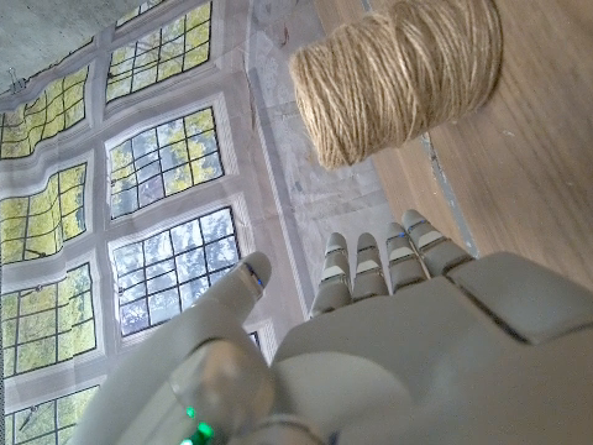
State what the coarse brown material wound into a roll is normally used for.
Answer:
Tying or wrapping things
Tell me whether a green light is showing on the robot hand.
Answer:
Yes, it is.
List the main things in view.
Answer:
Robot hand, roll of twine, wooden surface, backdrop showing paned windows
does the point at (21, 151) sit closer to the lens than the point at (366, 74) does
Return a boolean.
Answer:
False
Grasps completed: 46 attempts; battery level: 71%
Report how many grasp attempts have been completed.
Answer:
46 grasp attempts have been completed.
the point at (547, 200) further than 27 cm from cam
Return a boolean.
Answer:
False
